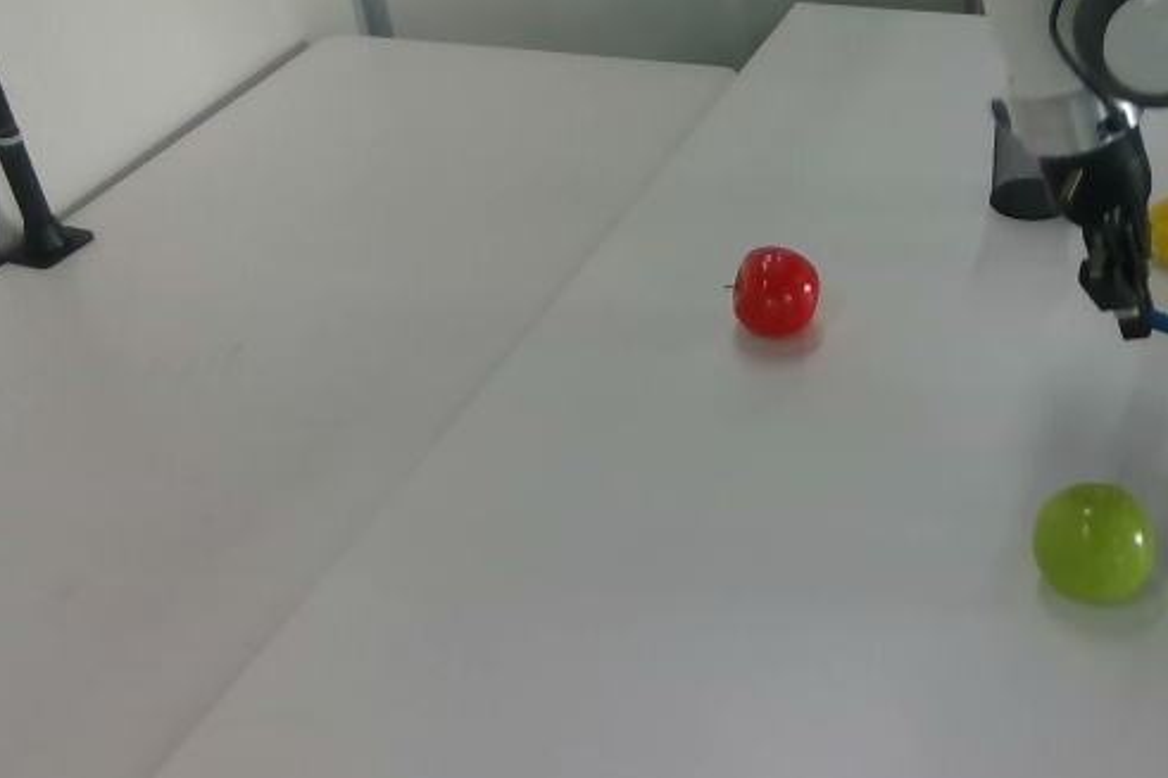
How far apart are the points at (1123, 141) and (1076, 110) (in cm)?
5.7
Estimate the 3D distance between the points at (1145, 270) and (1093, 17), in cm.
29.1
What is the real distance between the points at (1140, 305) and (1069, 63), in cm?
21.9
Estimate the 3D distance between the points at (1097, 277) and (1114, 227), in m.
0.042
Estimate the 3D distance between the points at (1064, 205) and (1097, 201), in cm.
2.7
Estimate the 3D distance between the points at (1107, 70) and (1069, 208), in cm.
18.3
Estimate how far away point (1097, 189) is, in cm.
104.9
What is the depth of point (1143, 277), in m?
1.132
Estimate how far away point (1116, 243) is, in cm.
107.4
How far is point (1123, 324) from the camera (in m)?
1.129
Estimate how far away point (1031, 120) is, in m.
1.035
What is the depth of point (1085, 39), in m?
0.905
